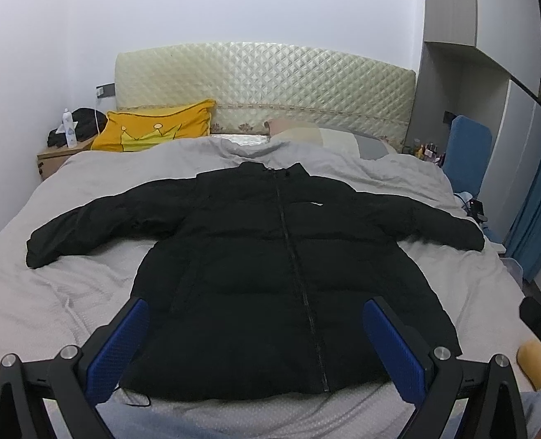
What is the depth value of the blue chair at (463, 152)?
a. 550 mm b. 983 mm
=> b.
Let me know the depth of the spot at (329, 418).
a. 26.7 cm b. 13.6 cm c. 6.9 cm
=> a.
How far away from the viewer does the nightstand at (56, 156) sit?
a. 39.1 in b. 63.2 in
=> a.
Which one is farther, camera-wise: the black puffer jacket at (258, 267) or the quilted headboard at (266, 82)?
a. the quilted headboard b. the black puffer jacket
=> a.
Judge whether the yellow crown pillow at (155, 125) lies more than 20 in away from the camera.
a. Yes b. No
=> a.
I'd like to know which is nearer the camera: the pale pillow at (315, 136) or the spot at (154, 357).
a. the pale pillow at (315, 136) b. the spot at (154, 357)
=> b.
